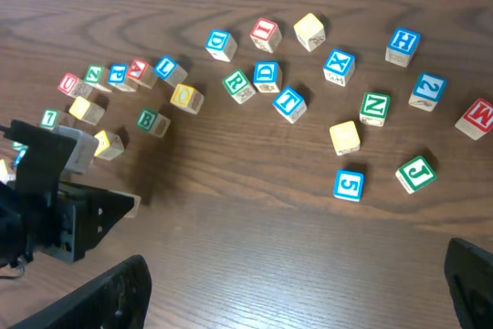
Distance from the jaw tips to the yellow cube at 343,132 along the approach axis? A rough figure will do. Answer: It's 264 mm.
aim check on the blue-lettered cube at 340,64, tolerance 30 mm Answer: No
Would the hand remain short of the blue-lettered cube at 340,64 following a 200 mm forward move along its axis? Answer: Yes
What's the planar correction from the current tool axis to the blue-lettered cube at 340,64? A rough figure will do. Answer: You'd move 63 mm to the right and 30 mm up.
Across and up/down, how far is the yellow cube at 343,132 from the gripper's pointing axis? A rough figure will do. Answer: Aligning the claw with the yellow cube at 343,132 in the gripper's own frame takes 65 mm to the right and 42 mm down.
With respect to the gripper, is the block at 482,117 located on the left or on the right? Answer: Right, judging by the image.
